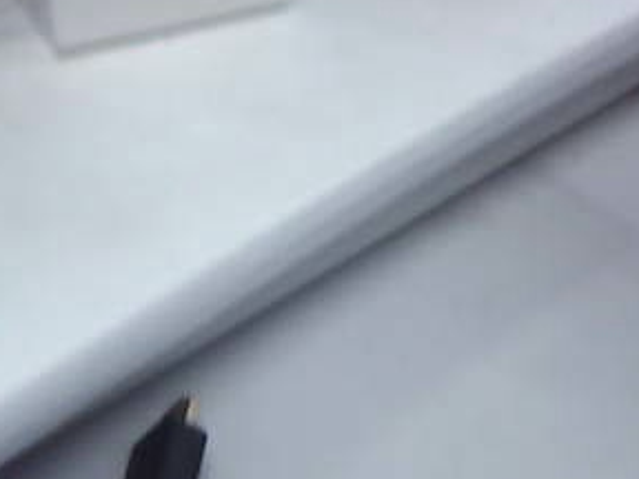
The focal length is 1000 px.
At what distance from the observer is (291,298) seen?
26.2 centimetres

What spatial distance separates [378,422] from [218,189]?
67mm

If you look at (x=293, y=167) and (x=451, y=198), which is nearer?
(x=293, y=167)

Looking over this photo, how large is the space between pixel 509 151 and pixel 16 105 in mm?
134

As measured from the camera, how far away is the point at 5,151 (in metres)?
0.224

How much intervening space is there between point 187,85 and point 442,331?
3.52 inches

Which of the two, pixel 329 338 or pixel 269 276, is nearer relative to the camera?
pixel 269 276

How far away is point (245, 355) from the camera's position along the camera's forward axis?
24.7cm

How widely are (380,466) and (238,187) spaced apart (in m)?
0.071

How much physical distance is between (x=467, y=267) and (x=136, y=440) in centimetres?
10.6

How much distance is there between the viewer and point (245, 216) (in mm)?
216

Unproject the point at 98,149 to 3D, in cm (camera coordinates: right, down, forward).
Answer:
(-5.0, -2.0, 22.7)

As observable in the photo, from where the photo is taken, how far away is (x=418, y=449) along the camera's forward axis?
0.233 m

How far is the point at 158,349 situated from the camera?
0.196 meters

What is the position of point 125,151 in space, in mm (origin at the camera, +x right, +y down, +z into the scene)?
(-44, -20, 228)

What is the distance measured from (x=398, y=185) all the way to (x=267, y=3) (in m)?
0.069

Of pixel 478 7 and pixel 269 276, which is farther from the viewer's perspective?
pixel 478 7

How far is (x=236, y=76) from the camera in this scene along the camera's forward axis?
25.2cm

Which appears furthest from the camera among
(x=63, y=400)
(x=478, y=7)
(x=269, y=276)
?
(x=478, y=7)

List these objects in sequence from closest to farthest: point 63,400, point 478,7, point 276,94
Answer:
point 63,400
point 276,94
point 478,7

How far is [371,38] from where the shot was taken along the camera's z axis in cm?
27.0

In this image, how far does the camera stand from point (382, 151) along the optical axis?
0.237 metres

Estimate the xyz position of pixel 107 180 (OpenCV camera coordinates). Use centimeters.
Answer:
(-4.6, -1.3, 22.0)
